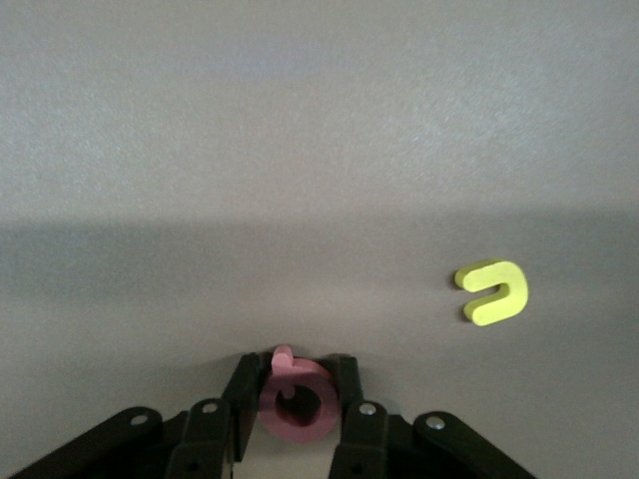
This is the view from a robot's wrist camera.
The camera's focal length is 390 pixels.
Prompt: depth from camera for pixel (333, 209)
No need to be exact.
Response: around 15 cm

Prompt: Find a pink letter and give the pixel.
Response: (296, 398)

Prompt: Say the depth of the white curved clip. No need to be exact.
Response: not visible

Prompt: Camera-to-pixel (384, 151) range? No need to be exact.
Response: around 14 cm

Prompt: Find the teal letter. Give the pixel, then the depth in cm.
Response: not in the image

